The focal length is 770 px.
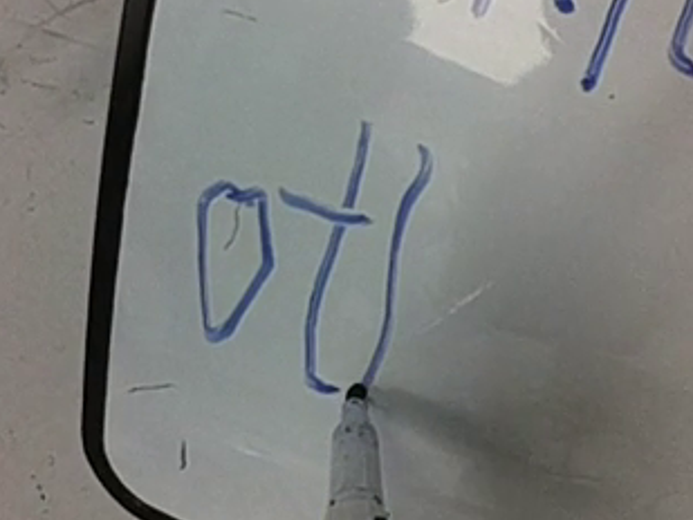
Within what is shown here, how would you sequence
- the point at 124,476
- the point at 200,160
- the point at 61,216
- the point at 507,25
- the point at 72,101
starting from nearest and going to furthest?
the point at 507,25 → the point at 200,160 → the point at 124,476 → the point at 61,216 → the point at 72,101

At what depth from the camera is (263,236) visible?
0.141 metres

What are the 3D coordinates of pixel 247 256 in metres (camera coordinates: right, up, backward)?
(-0.018, 0.001, -0.144)

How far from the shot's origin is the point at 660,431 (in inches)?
5.18

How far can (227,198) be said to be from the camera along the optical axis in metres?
0.140

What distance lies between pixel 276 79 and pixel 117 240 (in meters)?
0.049

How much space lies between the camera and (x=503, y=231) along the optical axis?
0.417 ft

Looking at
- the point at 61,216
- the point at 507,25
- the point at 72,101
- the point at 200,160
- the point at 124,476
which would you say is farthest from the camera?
the point at 72,101

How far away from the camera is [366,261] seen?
0.137 metres

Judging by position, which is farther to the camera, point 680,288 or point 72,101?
point 72,101

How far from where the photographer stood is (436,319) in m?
0.137

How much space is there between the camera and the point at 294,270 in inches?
5.59

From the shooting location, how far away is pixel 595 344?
129 mm

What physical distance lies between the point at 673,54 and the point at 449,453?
0.085 meters

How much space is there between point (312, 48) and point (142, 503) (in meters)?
0.117

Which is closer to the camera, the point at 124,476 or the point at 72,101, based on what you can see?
the point at 124,476

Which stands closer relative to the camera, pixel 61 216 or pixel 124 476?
pixel 124 476

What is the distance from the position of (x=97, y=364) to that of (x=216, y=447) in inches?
1.27

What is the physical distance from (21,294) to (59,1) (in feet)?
0.488

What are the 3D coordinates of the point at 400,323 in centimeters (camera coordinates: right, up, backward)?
(1.0, -1.2, -13.9)

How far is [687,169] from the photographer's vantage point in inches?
4.46

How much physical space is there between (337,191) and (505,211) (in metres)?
0.029

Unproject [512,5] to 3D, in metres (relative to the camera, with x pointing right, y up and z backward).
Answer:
(0.026, 0.039, -0.113)
